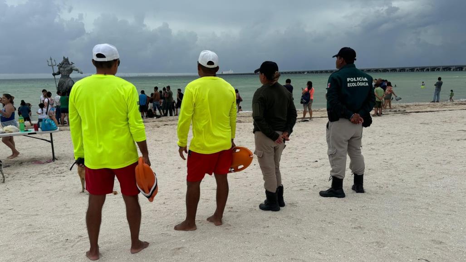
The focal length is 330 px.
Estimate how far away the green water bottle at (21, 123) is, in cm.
777.3
